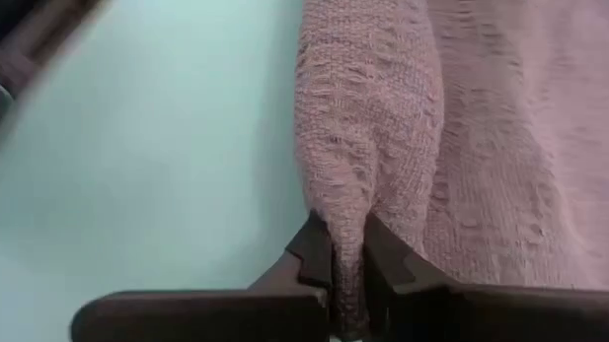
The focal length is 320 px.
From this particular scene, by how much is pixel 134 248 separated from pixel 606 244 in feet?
0.676

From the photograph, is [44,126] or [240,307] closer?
[240,307]

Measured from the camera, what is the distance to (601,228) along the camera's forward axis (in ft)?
0.507

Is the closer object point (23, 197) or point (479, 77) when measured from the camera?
point (23, 197)

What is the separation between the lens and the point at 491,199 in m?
0.138

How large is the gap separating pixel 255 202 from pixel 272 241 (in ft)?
0.054

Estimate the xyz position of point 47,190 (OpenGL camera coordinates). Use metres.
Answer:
(-0.083, -0.006, -0.102)

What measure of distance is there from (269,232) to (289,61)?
7.7 cm

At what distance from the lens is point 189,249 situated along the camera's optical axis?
110 millimetres

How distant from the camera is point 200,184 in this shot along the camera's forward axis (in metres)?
0.118

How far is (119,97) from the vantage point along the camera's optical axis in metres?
0.118

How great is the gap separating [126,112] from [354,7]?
0.093 metres

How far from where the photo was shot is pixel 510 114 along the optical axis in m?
0.151

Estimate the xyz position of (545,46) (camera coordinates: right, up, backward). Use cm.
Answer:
(12.9, 6.7, -17.1)

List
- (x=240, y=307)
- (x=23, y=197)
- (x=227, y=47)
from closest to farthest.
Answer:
(x=240, y=307) → (x=23, y=197) → (x=227, y=47)

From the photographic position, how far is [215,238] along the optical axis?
0.114 m

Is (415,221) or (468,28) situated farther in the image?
(468,28)

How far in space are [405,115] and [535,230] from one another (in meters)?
0.081

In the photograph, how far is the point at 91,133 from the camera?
11.1 centimetres

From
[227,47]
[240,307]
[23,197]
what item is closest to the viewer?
[240,307]

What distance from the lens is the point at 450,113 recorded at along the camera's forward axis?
0.492 ft

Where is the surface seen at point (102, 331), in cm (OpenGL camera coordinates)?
(-2.2, -1.8, -3.5)

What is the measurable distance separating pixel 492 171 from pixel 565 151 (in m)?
0.054
